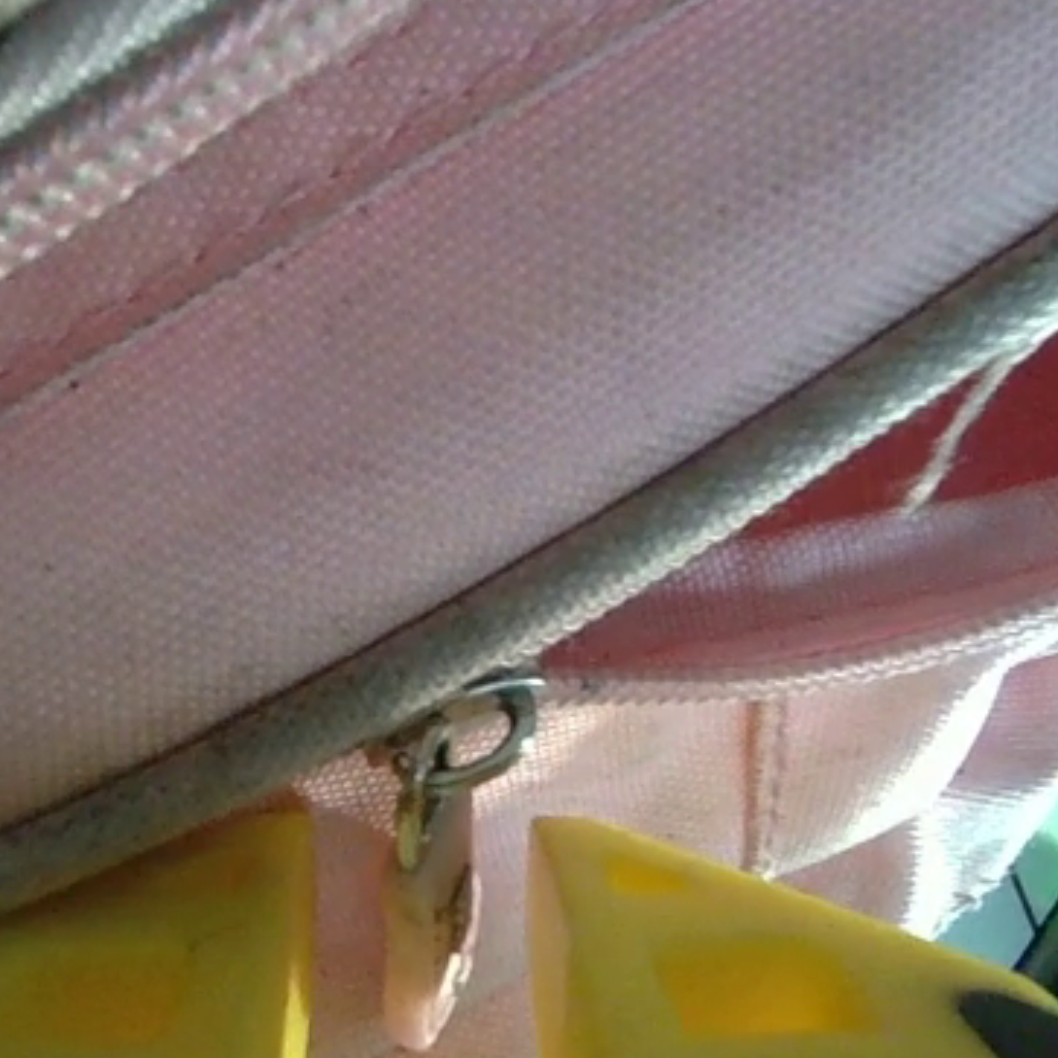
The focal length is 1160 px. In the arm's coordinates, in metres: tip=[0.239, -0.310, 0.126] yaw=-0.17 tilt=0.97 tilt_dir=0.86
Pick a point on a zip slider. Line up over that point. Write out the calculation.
Zip slider: pixel (432, 884)
Spot straight below the gripper: (414, 872)
Error right in the picture ≈ -0.007 m
Error up in the picture ≈ 0.000 m
Picture right, in the arm's axes = (cos(yaw), sin(yaw)) = (cos(-0.17), sin(-0.17)) = (0.986, -0.169)
Picture up, in the arm's axes = (-sin(yaw), cos(yaw)) = (0.169, 0.986)
Move = error right × picture right + error up × picture up = -0.007 × (0.986, -0.169) + 0.000 × (0.169, 0.986) = (-0.007, 0.001) m
Target = tip + move = (0.239, -0.310) + (-0.007, 0.001) = (0.232, -0.309) m
Length of the move = √((-0.007)² + 0.001²) = 0.007 m
Lined up to begin with (within 0.02 m)? 0.007 < 0.02, so yes
